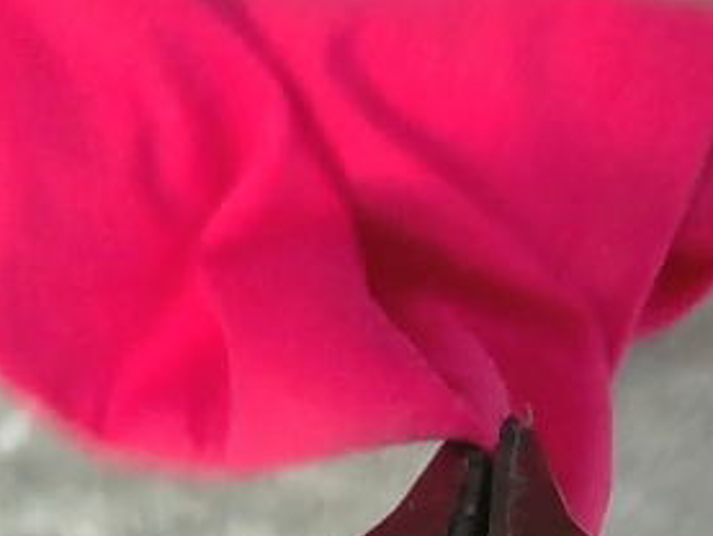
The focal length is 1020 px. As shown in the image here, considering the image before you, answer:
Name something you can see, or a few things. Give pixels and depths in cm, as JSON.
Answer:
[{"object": "pink fabric", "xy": [73, 199], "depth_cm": 22.0}]

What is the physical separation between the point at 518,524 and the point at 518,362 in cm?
12.4

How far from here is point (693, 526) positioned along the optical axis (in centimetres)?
26.1

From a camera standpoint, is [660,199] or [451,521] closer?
[451,521]

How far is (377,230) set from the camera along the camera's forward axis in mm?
221

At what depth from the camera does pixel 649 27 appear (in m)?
0.205

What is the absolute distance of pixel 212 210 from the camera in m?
0.222

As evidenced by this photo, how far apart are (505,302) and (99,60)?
3.76 inches

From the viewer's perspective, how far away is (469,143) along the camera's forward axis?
21.4 centimetres

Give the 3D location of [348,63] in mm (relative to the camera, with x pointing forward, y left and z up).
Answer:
(211, 1, 41)

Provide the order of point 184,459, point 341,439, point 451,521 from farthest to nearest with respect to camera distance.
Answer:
point 184,459, point 341,439, point 451,521

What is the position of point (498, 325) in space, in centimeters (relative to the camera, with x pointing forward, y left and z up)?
(22.3, -3.2, -1.3)

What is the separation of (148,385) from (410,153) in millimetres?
77

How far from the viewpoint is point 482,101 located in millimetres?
211

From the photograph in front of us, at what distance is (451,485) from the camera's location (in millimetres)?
115

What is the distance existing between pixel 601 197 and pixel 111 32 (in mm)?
103

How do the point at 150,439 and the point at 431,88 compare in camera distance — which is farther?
the point at 150,439

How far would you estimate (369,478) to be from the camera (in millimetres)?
255
